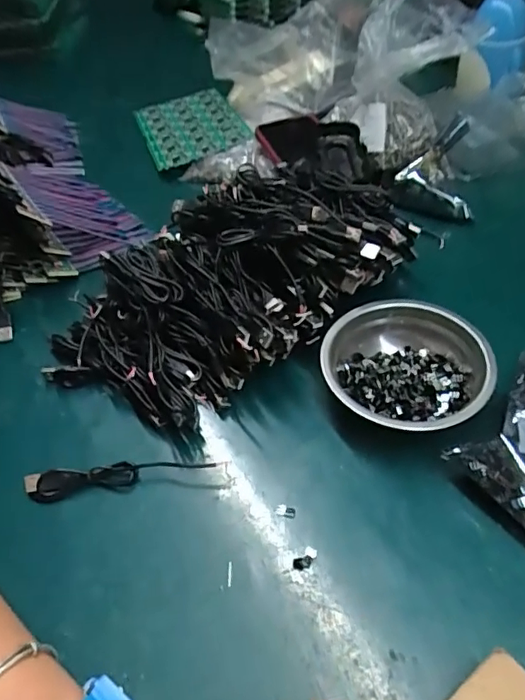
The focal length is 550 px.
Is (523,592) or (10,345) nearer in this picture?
(523,592)

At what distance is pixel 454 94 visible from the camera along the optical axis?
0.769 metres

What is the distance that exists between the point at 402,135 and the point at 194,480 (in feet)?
1.575

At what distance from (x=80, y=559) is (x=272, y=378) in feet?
0.659

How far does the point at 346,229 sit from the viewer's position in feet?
1.505

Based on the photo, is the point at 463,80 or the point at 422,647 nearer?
the point at 422,647

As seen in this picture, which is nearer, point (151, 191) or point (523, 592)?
point (523, 592)

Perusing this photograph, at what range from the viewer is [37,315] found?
55.6 centimetres

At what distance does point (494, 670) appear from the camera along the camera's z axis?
28.1 centimetres

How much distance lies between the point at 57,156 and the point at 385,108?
0.439m

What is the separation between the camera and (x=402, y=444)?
1.328 feet

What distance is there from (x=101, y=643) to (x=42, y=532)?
0.306 feet

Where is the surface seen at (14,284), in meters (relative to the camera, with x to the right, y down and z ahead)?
(-0.250, -0.066, 0.551)

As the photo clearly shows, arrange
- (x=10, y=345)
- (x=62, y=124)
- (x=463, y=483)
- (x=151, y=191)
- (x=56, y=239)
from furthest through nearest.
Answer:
(x=62, y=124), (x=151, y=191), (x=56, y=239), (x=10, y=345), (x=463, y=483)

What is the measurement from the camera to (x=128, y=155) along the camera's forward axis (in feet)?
2.529

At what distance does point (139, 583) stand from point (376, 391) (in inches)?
8.60

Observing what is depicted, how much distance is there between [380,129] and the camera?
652 millimetres

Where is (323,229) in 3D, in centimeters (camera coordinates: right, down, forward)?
(5.3, -10.4, 47.1)

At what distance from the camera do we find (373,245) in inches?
18.74

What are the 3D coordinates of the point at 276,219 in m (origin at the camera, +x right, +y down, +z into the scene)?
(0.012, -0.111, 0.467)

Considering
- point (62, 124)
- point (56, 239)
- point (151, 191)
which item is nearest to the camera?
point (56, 239)

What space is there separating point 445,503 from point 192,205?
348 mm

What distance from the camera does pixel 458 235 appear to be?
2.012 ft
